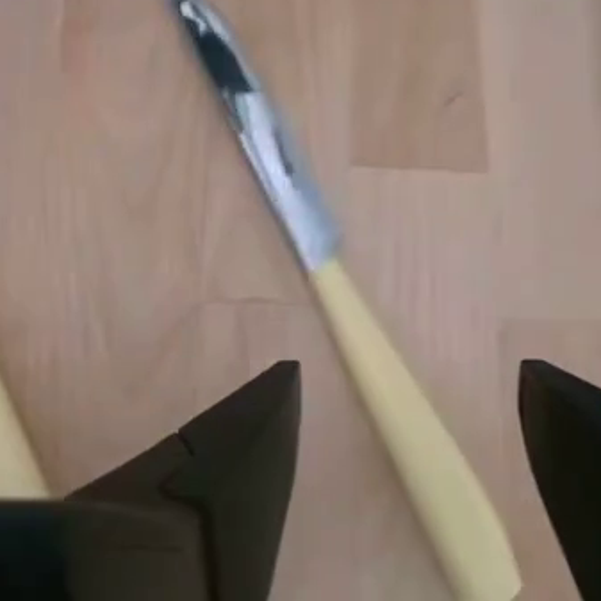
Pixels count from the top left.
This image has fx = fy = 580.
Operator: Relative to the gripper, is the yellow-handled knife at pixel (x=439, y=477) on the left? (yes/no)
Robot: no
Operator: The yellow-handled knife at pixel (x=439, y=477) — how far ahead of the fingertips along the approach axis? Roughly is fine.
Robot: approximately 4 cm
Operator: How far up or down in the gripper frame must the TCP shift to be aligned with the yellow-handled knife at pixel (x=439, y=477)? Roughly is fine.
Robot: down by 6 cm
